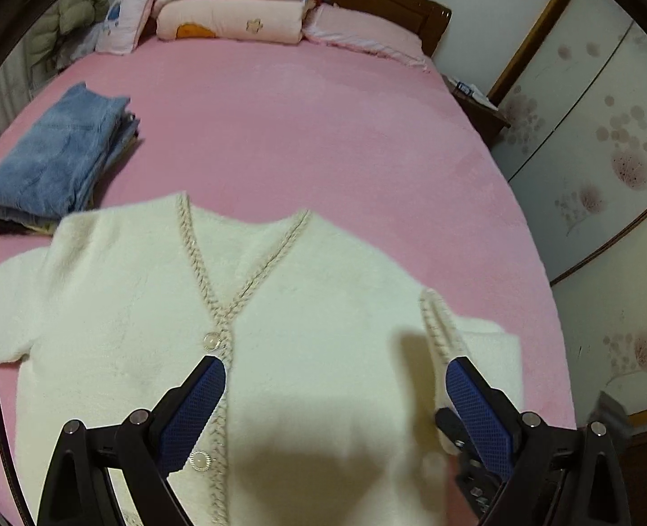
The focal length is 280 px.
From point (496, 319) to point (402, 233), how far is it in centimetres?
21.5

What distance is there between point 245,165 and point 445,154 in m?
0.501

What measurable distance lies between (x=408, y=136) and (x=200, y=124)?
1.572 feet

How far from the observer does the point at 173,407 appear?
0.075m

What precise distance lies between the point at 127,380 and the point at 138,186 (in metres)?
0.289

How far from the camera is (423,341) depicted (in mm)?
321

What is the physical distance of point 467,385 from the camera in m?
0.087

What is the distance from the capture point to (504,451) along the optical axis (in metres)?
0.056

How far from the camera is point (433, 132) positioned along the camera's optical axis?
68.2 centimetres

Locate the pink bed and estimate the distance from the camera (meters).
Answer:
(334, 125), 0.555 meters

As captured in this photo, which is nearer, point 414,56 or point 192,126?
point 192,126

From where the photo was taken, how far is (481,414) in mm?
74

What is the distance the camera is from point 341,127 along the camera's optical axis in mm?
559

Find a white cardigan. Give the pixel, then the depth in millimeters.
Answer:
(123, 319), 245 millimeters

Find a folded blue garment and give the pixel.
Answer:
(60, 157)

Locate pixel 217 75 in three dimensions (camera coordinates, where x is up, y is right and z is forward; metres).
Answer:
(0.520, -0.291, 0.595)

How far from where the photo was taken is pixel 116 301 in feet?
0.827

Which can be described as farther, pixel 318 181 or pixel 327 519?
pixel 318 181

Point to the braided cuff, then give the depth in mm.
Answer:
(442, 333), 218 mm

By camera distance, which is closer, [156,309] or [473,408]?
[473,408]

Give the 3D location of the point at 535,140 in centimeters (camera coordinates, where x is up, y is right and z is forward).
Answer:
(74.9, 122.1, 114.9)
